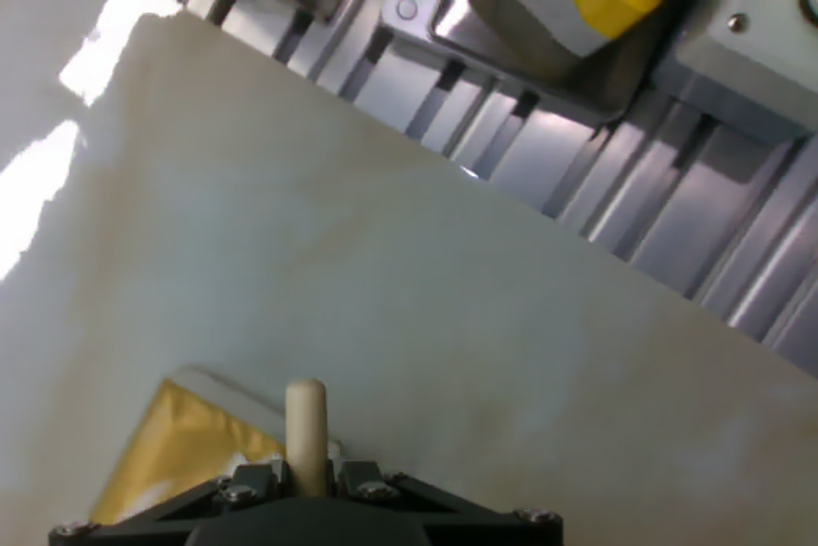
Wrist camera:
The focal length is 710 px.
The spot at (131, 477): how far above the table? 2.1 in
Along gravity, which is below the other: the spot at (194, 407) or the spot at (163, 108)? The spot at (163, 108)
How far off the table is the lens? 13.9 in
